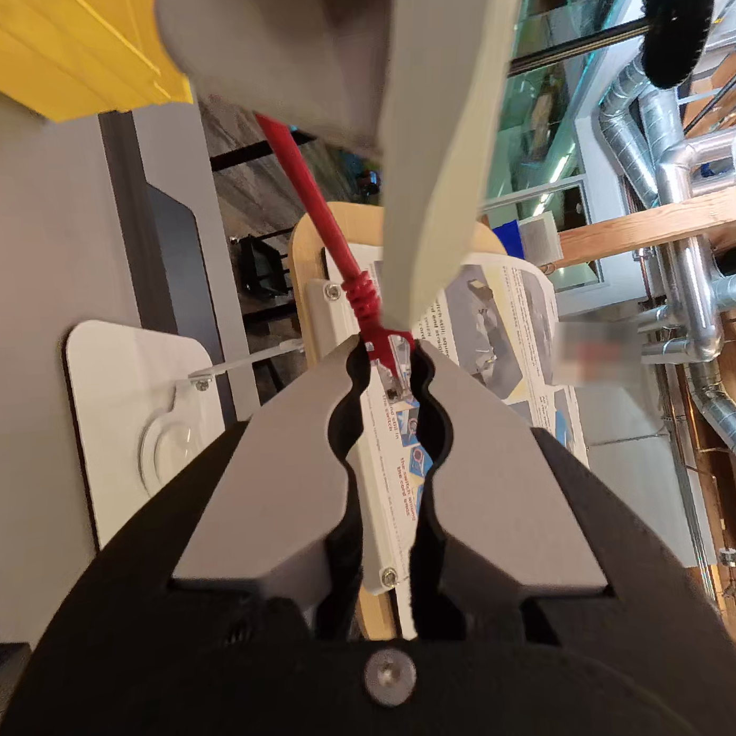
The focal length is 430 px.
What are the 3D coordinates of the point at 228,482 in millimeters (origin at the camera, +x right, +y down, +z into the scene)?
(-26, 22, 80)

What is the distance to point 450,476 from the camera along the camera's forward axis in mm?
80

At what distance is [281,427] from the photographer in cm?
9.4

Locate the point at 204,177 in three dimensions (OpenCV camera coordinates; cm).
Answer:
(-19.8, -22.9, 54.1)

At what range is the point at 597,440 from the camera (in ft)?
13.787

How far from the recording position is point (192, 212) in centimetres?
49.4

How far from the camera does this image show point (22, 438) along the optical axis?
0.822ft

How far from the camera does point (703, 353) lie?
257.4 cm

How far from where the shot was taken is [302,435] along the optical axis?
0.091 metres

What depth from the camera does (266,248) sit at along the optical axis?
239.9 cm

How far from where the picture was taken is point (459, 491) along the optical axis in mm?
77

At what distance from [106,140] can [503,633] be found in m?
0.467

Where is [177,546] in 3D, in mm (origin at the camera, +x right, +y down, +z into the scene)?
(-30, 29, 69)
